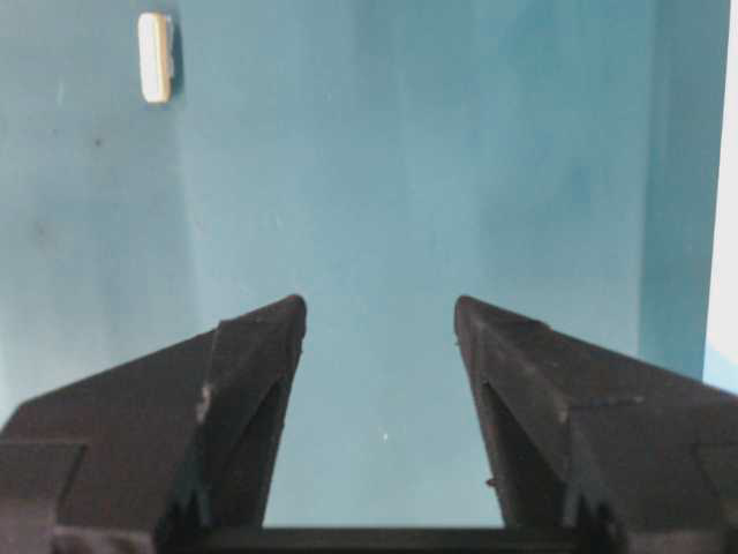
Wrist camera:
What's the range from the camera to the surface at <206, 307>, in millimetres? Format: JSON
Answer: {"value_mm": 256}
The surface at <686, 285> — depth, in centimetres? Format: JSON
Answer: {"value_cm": 25.0}
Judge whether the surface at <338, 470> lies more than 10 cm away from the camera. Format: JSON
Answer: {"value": true}
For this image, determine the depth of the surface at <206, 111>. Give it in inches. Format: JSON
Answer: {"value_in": 9.7}
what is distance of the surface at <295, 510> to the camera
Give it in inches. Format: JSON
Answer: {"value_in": 10.5}
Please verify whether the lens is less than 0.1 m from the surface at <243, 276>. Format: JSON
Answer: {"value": false}
